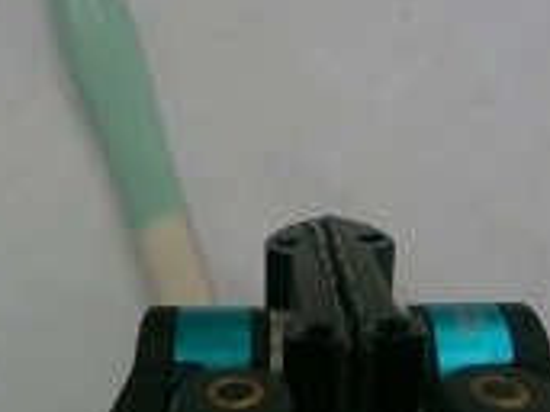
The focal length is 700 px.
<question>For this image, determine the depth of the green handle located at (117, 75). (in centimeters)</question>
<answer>Around 17.5 cm</answer>
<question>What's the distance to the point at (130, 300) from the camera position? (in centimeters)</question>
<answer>Around 14.1 cm</answer>
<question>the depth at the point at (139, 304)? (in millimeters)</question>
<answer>Around 140 mm</answer>
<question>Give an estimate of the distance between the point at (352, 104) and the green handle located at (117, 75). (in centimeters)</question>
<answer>Around 5.9 cm</answer>
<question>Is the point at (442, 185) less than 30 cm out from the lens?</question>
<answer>Yes</answer>
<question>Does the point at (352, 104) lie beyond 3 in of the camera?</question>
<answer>Yes</answer>
